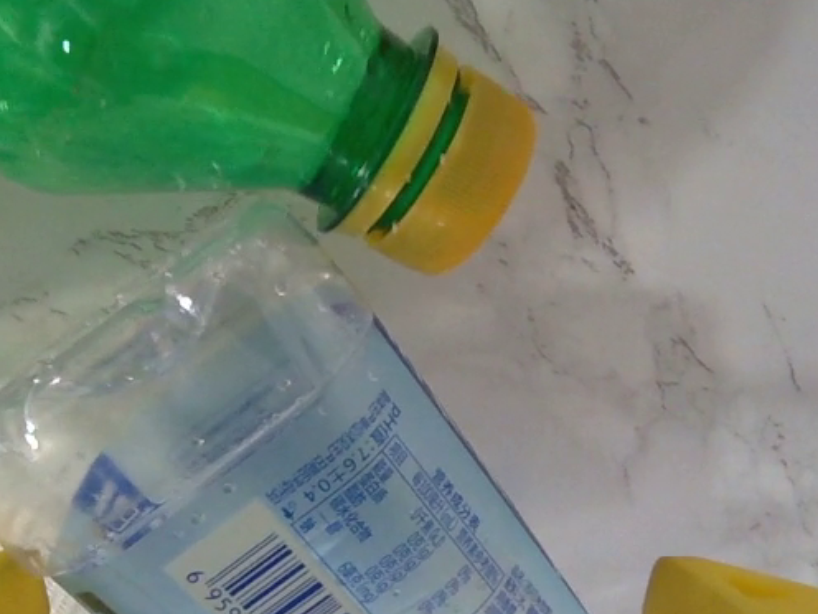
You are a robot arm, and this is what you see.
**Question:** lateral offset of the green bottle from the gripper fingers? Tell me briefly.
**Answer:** 0.030 m to the left or so.

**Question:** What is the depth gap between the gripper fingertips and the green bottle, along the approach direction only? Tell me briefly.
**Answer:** Around 0.005 m to go.

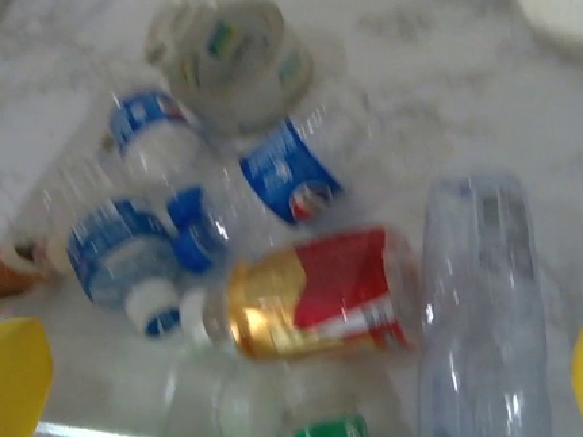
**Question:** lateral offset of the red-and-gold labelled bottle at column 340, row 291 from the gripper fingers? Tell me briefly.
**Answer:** 0.013 m to the right or so.

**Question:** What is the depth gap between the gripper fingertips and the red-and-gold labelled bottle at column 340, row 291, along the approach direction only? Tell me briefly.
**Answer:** Around 0.128 m to go.

